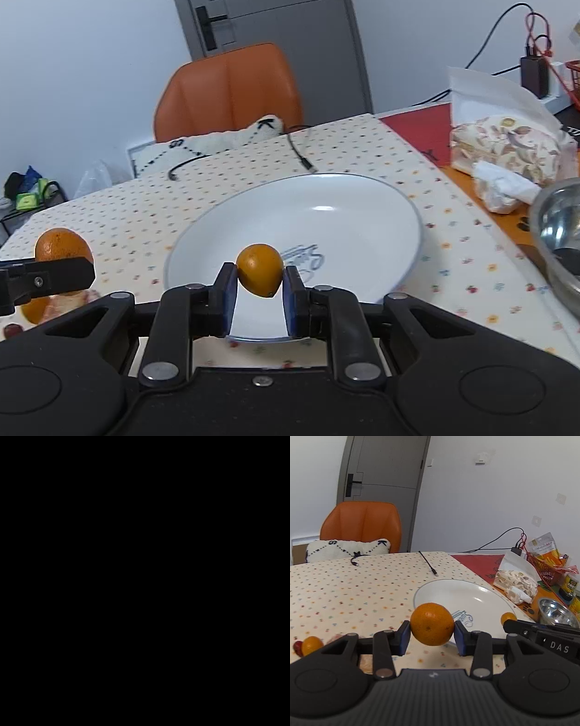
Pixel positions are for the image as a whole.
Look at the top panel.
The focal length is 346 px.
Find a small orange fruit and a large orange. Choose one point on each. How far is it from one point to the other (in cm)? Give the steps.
Small orange fruit: at (258, 269), depth: about 13.5 cm
Large orange: at (63, 248), depth: about 17.6 cm
Difference across the image: about 11.6 cm
Depth difference = 17.6 - 13.5 = 4.1 cm
Distance = sqrt(difference across the image^2 + depth difference^2) = sqrt(11.6^2 + 4.1^2) = 12.3 cm
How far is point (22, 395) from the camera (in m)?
0.040
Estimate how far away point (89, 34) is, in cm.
154.0
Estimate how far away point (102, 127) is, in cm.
175.5
